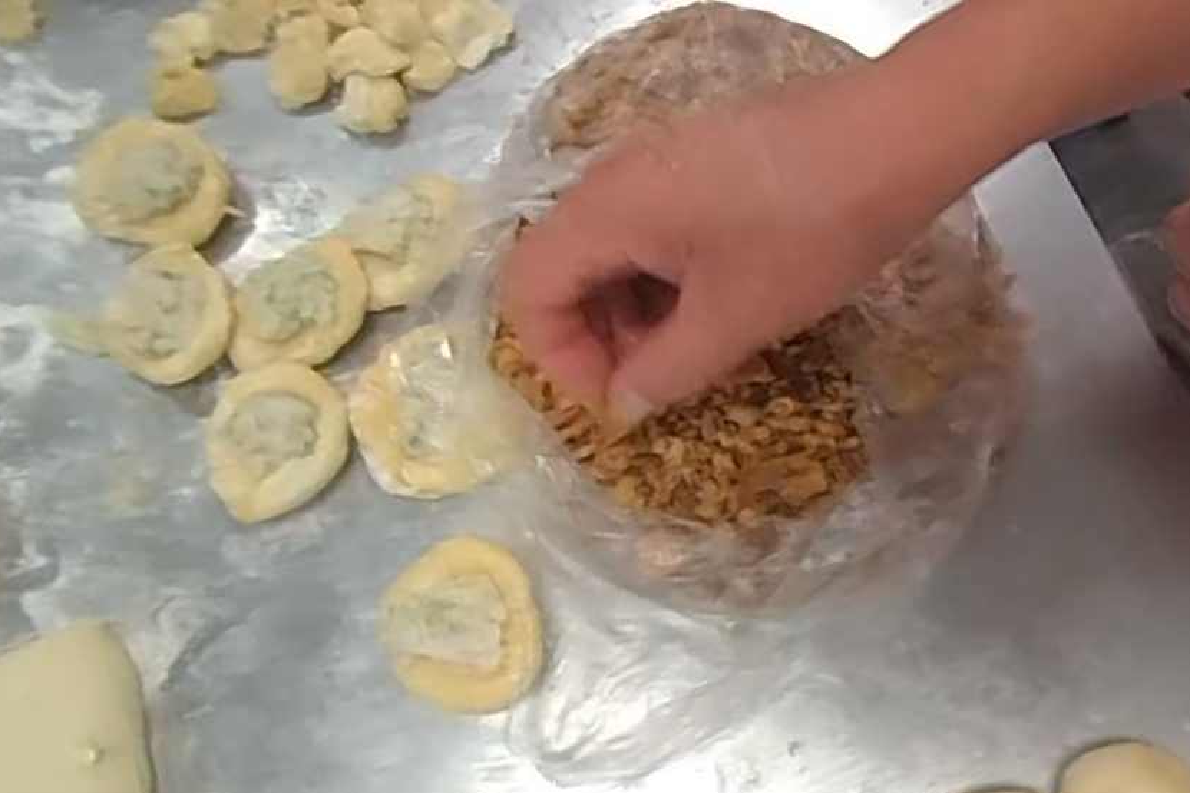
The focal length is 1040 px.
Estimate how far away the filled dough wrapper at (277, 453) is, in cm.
39.2
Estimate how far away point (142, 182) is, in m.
0.427
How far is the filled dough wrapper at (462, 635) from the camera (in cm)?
36.2
